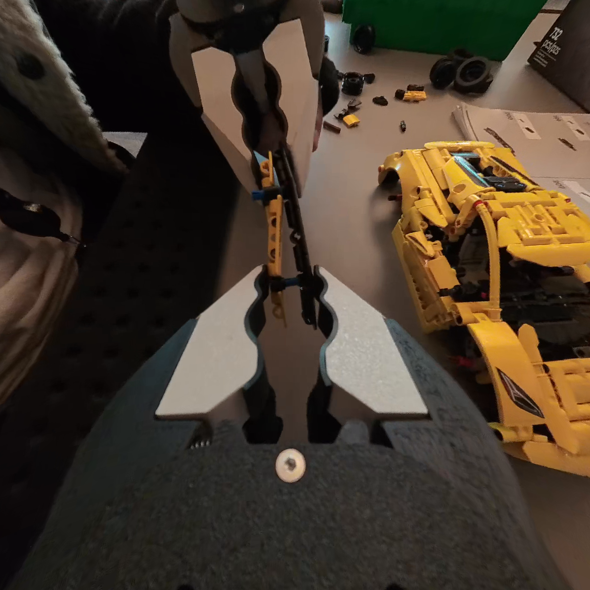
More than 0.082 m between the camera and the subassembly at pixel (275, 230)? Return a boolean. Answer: true
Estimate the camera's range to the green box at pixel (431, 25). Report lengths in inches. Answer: 15.5 in.
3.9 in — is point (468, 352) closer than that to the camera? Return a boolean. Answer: false
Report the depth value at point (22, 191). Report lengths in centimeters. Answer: Looks like 20.8 cm.
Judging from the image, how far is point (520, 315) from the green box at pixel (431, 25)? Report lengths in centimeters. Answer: I'd say 50.6 cm.
